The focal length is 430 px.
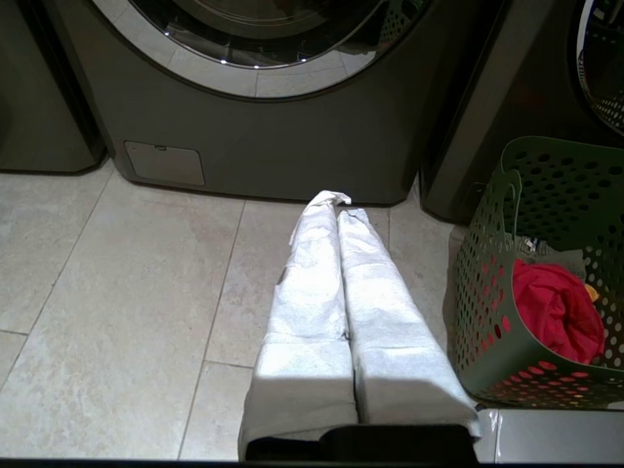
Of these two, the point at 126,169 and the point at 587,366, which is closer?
the point at 587,366

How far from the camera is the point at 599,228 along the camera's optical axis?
0.79 metres

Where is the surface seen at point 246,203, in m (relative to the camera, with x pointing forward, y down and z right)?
(0.976, -0.071, -0.151)

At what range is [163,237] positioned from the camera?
0.91 meters

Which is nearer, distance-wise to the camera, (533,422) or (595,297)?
(533,422)

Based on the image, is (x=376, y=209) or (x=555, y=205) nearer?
(x=555, y=205)

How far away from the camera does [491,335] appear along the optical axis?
0.60m

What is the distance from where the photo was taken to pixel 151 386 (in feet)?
2.40

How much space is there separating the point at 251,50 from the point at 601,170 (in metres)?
0.62

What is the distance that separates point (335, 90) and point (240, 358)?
0.50 metres

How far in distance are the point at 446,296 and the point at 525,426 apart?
383 mm

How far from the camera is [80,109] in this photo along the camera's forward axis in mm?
883

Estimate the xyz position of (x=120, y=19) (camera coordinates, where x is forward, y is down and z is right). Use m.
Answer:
(0.638, -0.325, -0.291)

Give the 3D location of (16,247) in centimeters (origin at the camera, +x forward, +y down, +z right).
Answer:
(86.4, 2.8, -61.7)

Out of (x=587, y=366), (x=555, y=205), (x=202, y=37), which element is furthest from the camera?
(x=555, y=205)

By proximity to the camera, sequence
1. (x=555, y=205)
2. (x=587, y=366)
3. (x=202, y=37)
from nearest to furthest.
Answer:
(x=587, y=366) → (x=202, y=37) → (x=555, y=205)

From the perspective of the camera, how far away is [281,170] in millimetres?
888

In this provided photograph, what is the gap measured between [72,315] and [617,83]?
98.9cm

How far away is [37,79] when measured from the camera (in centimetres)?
77.2

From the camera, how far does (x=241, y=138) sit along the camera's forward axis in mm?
824

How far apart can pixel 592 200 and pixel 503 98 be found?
25.9 centimetres

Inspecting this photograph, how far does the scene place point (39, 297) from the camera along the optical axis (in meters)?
0.81

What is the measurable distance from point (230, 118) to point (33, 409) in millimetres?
603
